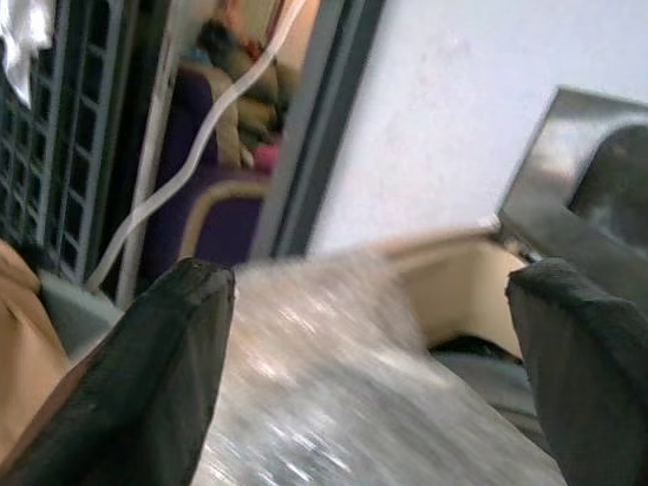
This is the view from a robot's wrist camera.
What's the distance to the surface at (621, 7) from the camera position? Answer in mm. 548
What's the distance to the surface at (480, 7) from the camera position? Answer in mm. 673
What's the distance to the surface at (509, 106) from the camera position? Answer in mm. 640
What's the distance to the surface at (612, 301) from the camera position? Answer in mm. 74
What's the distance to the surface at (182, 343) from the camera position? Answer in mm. 69
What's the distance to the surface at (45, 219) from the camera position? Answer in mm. 1430
